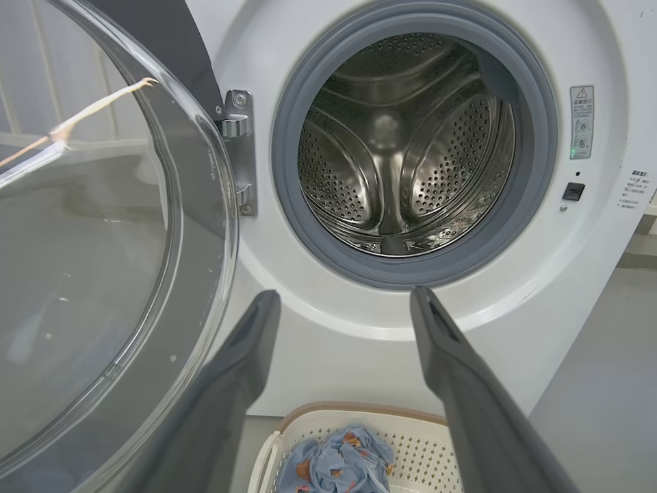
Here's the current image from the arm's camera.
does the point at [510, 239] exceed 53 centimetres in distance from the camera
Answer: no
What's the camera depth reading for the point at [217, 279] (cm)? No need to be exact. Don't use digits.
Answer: twenty-seven centimetres
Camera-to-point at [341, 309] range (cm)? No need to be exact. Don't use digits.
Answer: forty-seven centimetres
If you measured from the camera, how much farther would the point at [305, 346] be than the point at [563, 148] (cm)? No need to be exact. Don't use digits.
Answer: thirteen centimetres
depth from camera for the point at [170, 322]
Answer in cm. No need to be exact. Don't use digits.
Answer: thirty centimetres
